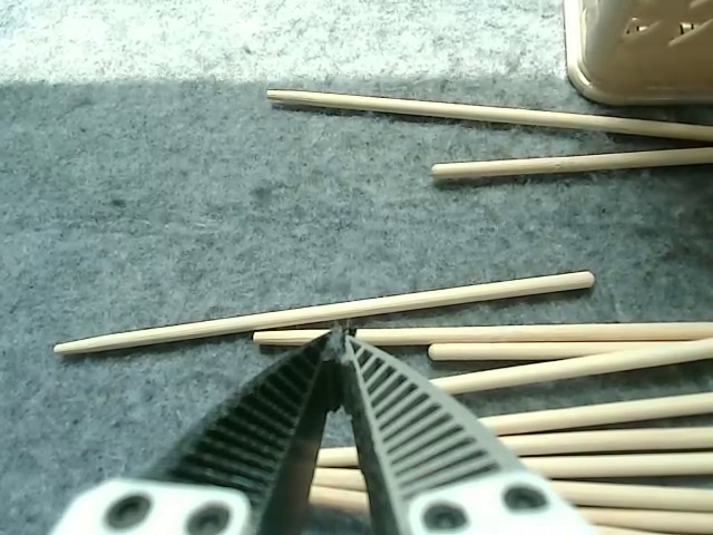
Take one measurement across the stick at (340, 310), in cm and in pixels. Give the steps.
Physical span ≈ 19.3 cm
Edge pixels: (53, 348), (594, 278)
Span in the image = sqrt((594 - 53)^2 + (348 - 278)^2) = 546 px
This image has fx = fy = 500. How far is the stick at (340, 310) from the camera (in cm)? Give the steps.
Distance = focal length * physical span / span in the image = 500 * 19.3 / 546 = 17.7 cm
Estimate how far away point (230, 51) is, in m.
0.239
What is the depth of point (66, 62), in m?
0.252
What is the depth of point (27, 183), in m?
0.224
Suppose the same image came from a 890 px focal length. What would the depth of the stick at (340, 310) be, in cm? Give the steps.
Distance = focal length * physical span / span in the image = 890 * 19.3 / 546 = 31.5 cm
